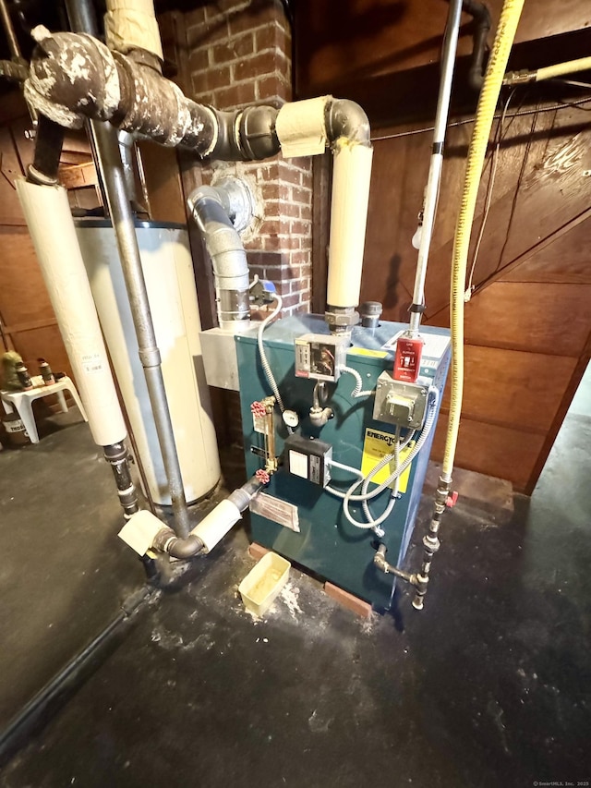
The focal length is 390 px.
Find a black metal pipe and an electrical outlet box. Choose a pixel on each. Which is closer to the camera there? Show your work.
Black metal pipe: at (122, 477), depth: about 139.2 cm
Electrical outlet box: at (400, 402), depth: about 98.8 cm
Depths: 98.8 < 139.2
Closer: electrical outlet box
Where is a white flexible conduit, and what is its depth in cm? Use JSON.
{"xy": [382, 465], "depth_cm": 111.5}
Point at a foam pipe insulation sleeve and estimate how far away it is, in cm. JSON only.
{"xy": [72, 306], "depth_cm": 114.7}
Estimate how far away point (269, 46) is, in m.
1.409
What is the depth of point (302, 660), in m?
1.308
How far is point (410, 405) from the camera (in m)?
0.978
